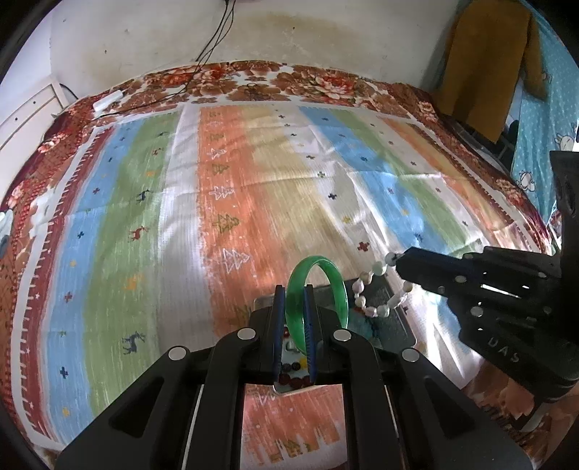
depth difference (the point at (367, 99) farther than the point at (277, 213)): 47 centimetres.
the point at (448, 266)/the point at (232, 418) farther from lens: The point at (448, 266).
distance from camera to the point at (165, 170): 37 centimetres.
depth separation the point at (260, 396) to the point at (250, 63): 55 centimetres.
